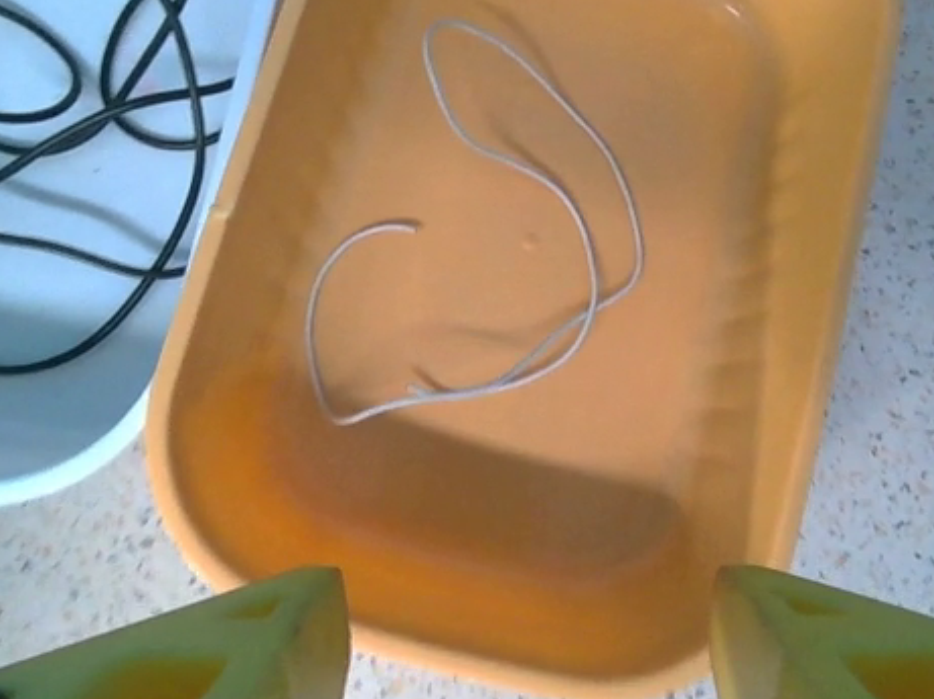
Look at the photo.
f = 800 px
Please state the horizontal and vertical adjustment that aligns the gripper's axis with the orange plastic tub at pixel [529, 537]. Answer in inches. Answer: right: 0.1 inches, down: 4.1 inches
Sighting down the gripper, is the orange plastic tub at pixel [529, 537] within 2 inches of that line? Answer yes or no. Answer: no
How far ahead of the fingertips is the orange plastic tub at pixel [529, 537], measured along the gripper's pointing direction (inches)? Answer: 5.0 inches
